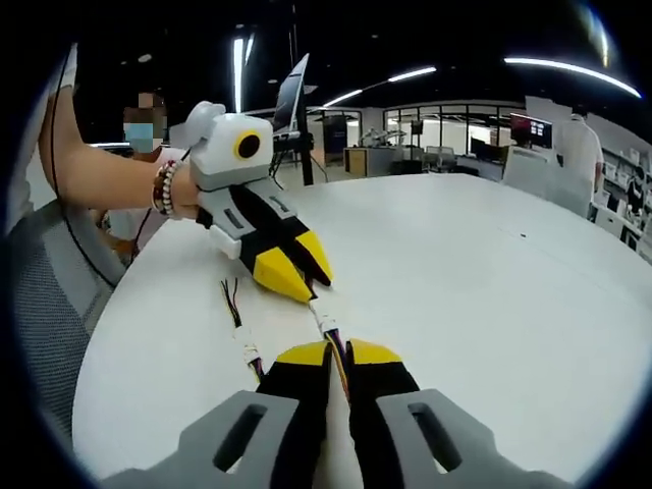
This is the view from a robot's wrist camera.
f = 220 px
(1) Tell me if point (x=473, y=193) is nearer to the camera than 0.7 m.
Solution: Yes
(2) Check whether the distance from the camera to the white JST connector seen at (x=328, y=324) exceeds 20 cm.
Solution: No
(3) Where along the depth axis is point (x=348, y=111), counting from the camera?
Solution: The range from the camera to point (x=348, y=111) is 5.386 m.
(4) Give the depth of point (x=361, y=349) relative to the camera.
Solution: Along the camera's viewing axis, point (x=361, y=349) is 0.100 m out.
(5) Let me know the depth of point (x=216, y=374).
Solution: Measured from the camera, point (x=216, y=374) is 0.104 m away.
